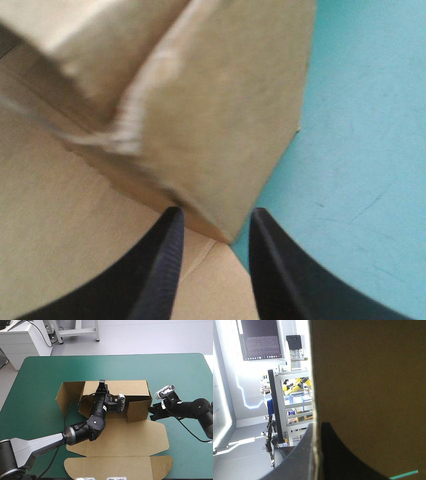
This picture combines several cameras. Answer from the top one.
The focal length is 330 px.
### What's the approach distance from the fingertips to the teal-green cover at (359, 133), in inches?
Roughly 5.0 in.

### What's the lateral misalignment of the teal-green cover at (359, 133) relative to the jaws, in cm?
Maybe 10.6 cm right.

